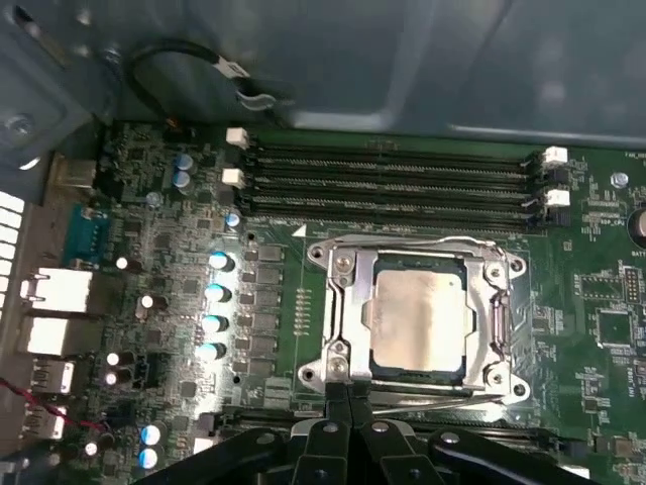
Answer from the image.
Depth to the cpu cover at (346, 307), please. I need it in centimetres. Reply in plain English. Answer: Around 17.9 cm.
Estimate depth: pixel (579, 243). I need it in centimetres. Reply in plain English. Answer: Somewhere near 19.0 cm.
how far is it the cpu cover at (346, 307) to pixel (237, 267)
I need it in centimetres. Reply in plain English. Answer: Straight line: 5.4 cm.
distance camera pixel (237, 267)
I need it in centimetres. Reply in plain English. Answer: Somewhere near 18.9 cm.
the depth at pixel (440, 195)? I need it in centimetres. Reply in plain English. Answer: Roughly 19.3 cm.
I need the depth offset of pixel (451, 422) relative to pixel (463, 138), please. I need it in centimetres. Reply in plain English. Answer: Close to -2.6 cm.
